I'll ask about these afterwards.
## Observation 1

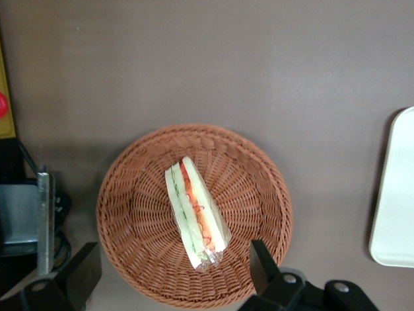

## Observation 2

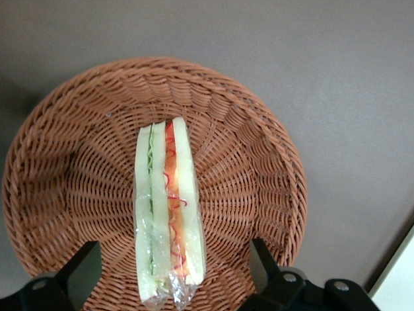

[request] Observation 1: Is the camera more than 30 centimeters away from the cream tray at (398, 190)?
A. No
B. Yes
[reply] B. Yes
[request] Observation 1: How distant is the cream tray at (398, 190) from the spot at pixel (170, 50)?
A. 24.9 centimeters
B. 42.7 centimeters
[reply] B. 42.7 centimeters
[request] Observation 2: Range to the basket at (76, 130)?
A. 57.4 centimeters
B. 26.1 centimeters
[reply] B. 26.1 centimeters
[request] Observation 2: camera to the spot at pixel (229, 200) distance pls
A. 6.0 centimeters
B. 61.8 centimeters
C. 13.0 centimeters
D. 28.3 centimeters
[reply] D. 28.3 centimeters
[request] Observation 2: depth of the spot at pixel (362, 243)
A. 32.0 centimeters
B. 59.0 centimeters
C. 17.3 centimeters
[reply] A. 32.0 centimeters
